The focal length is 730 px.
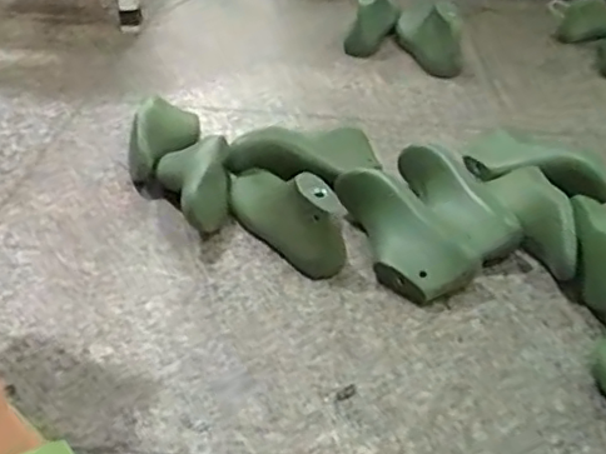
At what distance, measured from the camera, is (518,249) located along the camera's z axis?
767 millimetres

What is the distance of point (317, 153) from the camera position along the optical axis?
83.2cm

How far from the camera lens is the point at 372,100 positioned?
1.15 m

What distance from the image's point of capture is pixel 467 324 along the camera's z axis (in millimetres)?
670

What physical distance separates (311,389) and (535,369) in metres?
0.20

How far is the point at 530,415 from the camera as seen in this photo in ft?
1.92

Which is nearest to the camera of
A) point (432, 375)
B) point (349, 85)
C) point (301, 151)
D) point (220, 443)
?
point (220, 443)

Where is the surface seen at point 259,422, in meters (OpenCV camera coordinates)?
(-0.033, 0.151, 0.562)

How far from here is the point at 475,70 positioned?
1214 millimetres

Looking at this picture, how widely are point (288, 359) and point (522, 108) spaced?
68.3cm

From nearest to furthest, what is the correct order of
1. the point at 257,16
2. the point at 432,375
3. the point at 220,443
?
the point at 220,443, the point at 432,375, the point at 257,16

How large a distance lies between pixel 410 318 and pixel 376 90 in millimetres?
575

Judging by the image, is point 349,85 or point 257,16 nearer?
point 349,85

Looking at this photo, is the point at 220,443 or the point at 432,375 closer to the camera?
the point at 220,443

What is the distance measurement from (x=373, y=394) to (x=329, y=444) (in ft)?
0.22

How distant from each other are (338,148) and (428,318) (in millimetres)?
269

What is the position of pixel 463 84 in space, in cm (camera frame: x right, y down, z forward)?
(26.2, -23.3, 118.1)

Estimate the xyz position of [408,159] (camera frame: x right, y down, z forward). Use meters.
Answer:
(0.123, -0.079, 0.844)

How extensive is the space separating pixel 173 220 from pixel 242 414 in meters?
0.27

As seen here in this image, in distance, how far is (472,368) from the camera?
0.63 meters

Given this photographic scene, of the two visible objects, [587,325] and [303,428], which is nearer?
[303,428]

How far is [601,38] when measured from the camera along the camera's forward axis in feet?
4.64

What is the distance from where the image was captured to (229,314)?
26.06 inches
